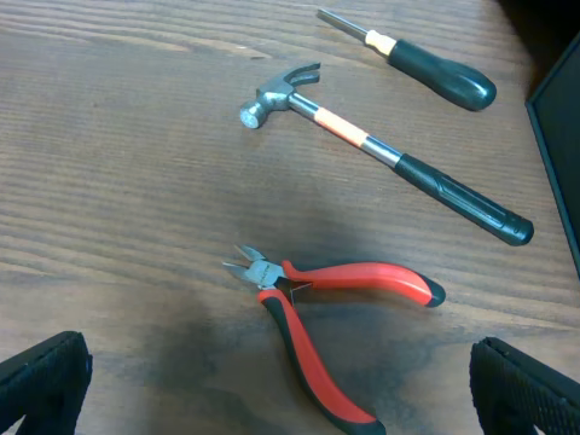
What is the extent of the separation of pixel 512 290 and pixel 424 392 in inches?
2.90

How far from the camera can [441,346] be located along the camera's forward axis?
0.19 metres

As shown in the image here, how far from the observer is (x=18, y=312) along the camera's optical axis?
7.44 inches

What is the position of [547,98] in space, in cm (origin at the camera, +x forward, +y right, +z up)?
(25.2, 16.5, 7.6)

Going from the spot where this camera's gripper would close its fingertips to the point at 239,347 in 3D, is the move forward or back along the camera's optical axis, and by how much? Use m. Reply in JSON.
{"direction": "forward", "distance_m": 0.090}

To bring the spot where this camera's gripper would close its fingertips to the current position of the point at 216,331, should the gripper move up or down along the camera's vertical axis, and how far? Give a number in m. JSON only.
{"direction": "down", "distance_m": 0.021}

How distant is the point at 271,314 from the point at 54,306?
4.23 inches

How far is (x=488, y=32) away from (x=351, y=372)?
0.29 metres

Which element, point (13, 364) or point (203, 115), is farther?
point (203, 115)

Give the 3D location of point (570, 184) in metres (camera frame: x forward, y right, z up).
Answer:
(0.225, 0.160, 0.019)

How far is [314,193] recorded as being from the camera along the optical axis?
0.23 metres

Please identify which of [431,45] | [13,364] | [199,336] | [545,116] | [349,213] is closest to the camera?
[13,364]

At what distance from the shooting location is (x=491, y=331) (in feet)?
0.64

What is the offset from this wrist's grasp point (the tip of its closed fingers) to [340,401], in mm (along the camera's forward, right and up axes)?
(69, 24, -43)

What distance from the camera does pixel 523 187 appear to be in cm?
23.8

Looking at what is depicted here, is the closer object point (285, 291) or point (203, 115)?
point (285, 291)

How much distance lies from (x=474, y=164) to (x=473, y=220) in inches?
1.72

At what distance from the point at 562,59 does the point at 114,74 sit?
11.51 inches

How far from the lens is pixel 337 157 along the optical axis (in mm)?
244

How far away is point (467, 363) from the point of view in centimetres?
18.7

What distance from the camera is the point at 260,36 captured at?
29.9cm

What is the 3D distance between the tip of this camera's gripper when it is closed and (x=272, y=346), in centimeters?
9.5

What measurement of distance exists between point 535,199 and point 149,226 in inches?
8.87

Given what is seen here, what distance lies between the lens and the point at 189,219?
0.717ft

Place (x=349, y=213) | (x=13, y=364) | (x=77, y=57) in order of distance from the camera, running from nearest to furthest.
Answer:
(x=13, y=364), (x=349, y=213), (x=77, y=57)

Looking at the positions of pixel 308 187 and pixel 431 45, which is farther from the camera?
pixel 431 45

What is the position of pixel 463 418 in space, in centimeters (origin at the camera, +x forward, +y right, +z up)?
(17.4, 7.7, -9.0)
